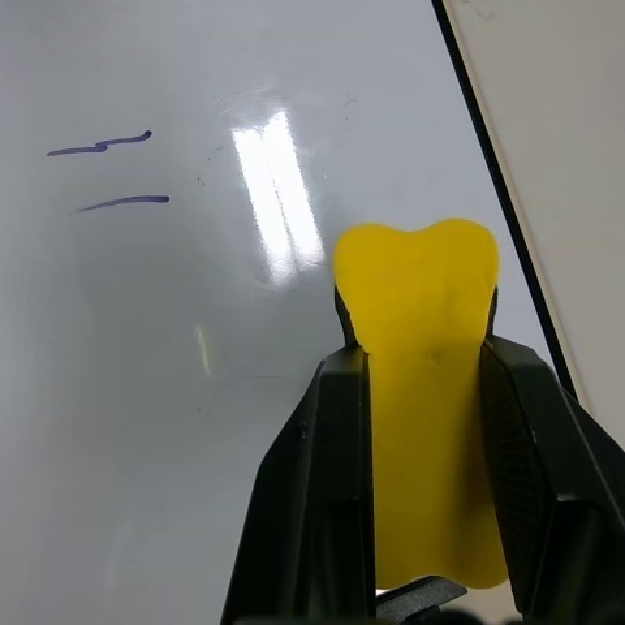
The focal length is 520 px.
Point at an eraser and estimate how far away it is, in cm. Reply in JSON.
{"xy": [422, 339], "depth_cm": 9.5}
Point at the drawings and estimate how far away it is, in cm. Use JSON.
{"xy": [128, 201], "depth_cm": 17.4}
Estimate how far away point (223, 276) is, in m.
0.18
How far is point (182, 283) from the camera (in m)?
0.17
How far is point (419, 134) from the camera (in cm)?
19.0
